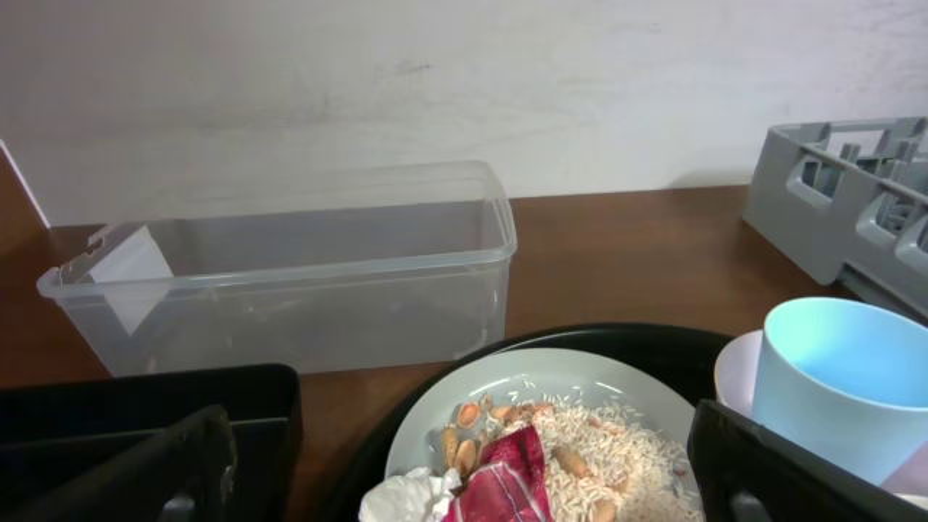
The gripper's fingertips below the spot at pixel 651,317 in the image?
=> yes
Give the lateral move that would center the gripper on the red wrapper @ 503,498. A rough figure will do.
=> 18 millimetres right
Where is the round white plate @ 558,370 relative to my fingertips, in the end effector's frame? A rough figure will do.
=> 64 millimetres right; 136 millimetres down; 185 millimetres forward
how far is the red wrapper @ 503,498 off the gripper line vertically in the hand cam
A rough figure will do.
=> 117 millimetres down
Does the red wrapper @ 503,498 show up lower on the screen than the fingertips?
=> yes
